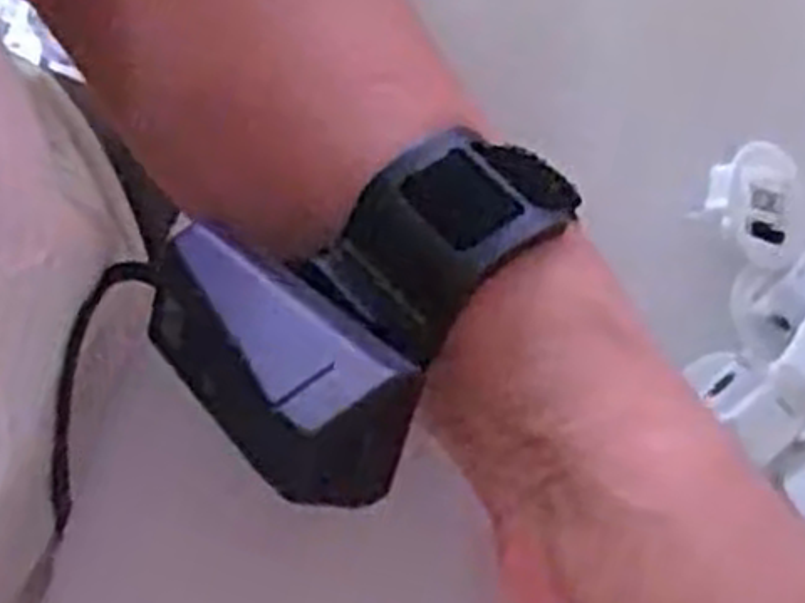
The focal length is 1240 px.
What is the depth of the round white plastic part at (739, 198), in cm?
32.4
